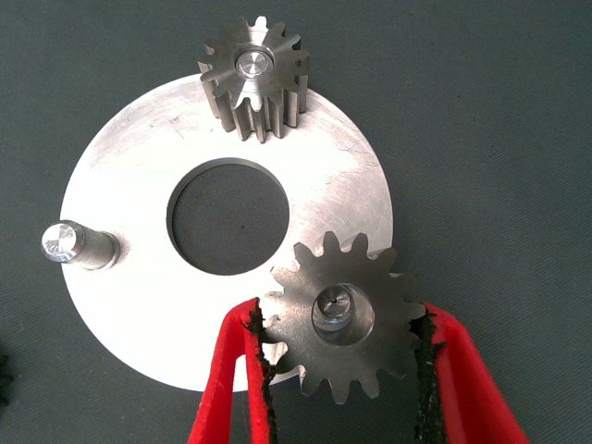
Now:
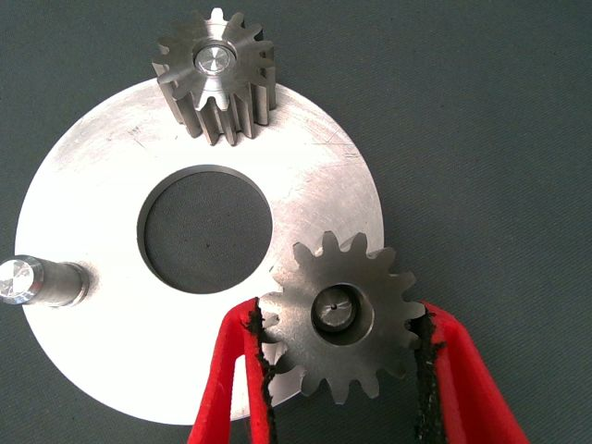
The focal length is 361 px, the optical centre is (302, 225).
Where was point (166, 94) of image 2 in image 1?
[206, 91]
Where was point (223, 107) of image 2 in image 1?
[256, 108]
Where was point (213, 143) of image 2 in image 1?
[244, 139]
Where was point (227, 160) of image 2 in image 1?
[254, 156]
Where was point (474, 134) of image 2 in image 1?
[484, 128]
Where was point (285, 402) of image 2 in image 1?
hidden
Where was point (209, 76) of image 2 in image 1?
[247, 78]
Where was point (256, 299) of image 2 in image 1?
on the gripper
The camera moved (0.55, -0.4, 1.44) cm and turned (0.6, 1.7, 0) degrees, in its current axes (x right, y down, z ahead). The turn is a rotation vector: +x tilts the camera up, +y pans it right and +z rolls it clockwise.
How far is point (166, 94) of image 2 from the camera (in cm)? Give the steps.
Match in image 1: (206, 91)
Lens distortion: small
Without the rotation = (206, 91) rotated by (-0.6, -1.7, 0) degrees = (195, 94)
Shift in x = 195 - 166 = 29 px
Pixels from centre = 195 - 302 = -107 px
Depth = (focal length * move right - pixels from centre * move ahead) / shift = (361 * 0.55 - (-107) * 1.44) / 29 = (198.55 - (-154.08)) / 29 = 352.63 / 29 = 12.2 cm
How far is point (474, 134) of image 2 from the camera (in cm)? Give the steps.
Match in image 1: (484, 128)
Lens distortion: small
Without the rotation = (484, 128) rotated by (-0.6, -1.7, 0) degrees = (470, 133)
Shift in x = 470 - 474 = -4 px, too small to triangulate
Estimated depth ~ 15.9 cm
